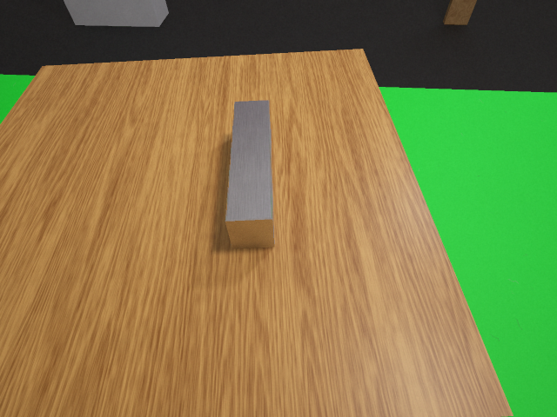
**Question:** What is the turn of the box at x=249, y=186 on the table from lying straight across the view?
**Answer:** 88 deg.

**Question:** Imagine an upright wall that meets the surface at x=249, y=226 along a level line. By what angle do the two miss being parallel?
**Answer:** 0 deg.

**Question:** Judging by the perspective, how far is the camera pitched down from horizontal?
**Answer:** 52 deg.

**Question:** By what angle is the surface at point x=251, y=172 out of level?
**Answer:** 0 deg.

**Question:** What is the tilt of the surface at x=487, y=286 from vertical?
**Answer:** 90 deg.

